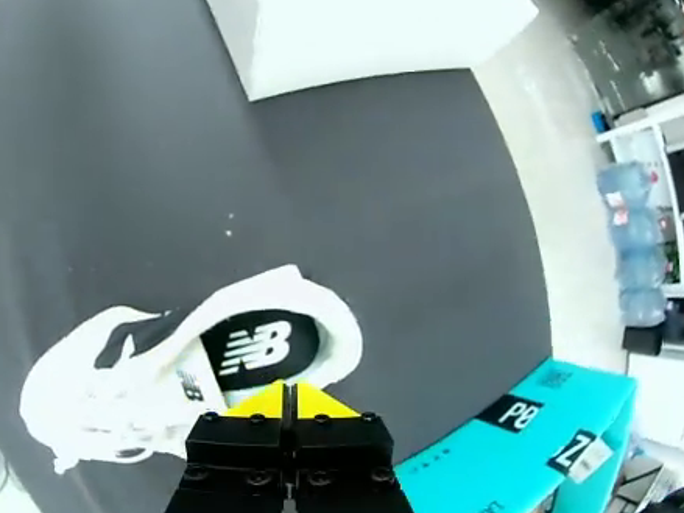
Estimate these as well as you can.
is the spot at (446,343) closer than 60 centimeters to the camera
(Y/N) Y.
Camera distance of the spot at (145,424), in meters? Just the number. 0.162
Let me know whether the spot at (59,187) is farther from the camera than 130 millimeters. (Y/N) Y.
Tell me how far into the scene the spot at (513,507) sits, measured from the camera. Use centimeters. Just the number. 18.9
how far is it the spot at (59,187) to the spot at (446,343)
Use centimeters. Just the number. 41.6
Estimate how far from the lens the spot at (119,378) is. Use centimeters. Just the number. 16.5
